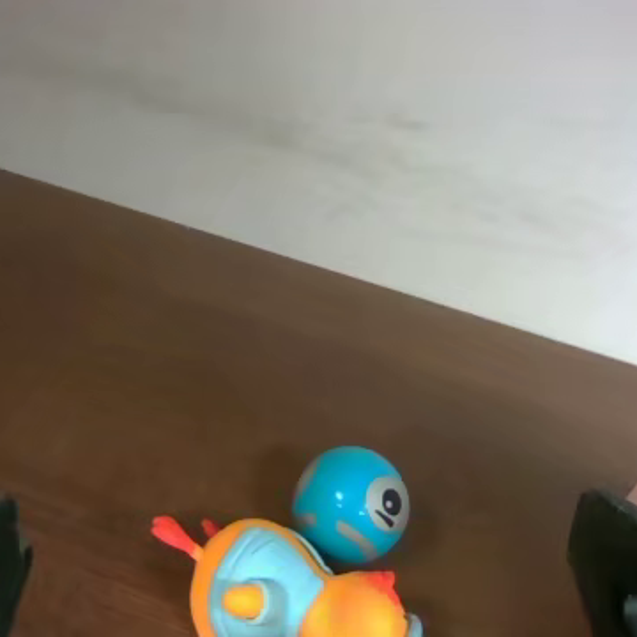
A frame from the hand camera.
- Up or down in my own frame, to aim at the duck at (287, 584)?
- Nudge it down.
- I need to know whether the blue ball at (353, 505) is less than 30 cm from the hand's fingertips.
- yep
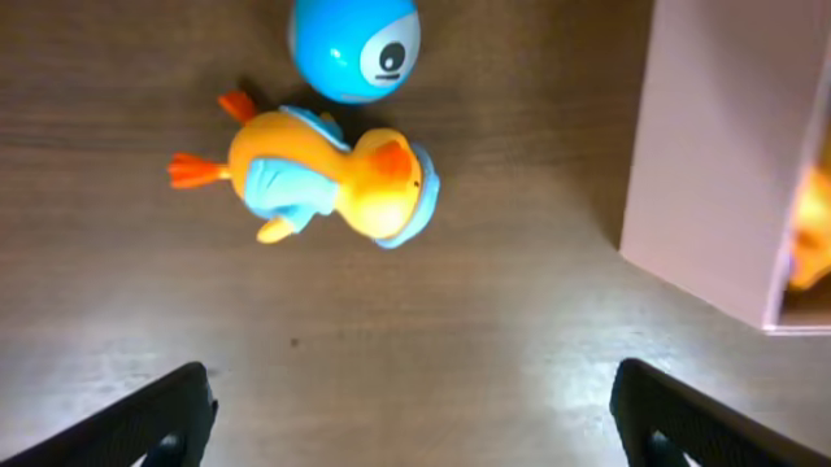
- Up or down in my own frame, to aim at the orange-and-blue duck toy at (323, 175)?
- Nudge it up.
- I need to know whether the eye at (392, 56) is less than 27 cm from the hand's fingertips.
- yep
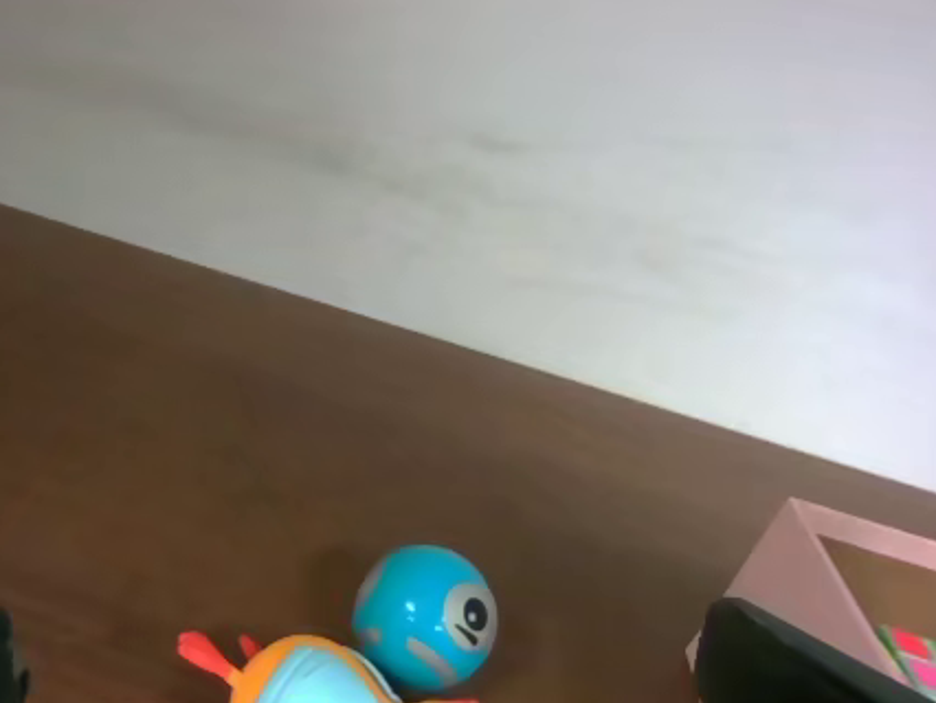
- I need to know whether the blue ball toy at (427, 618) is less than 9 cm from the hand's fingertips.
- nope
